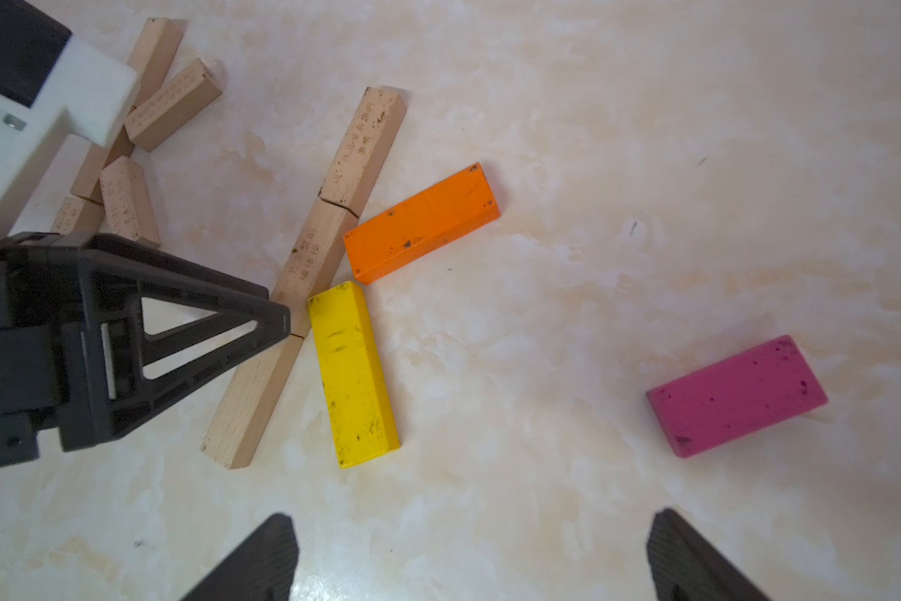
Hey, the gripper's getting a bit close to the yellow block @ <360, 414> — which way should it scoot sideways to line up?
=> left
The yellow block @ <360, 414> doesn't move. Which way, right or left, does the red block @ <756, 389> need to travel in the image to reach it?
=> left
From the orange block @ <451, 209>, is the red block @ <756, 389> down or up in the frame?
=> down
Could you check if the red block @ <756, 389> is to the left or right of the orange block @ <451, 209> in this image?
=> right
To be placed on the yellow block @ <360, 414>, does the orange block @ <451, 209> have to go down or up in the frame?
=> down
